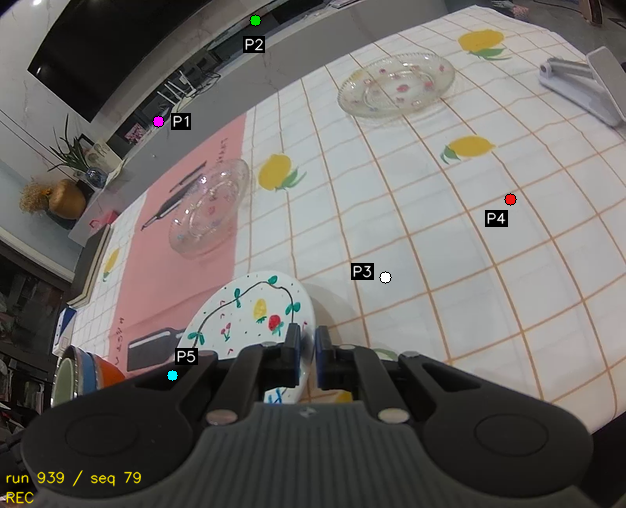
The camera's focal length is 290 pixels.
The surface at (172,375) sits 2.9 inches from the camera.
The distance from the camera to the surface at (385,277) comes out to 8.3 inches.
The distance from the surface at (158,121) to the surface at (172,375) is 74.6 inches.
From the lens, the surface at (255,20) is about 56.5 inches away.
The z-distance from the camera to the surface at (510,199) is 7.1 inches.
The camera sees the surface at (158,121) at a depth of 58.5 inches.
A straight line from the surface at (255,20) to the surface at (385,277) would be 82.0 inches long.
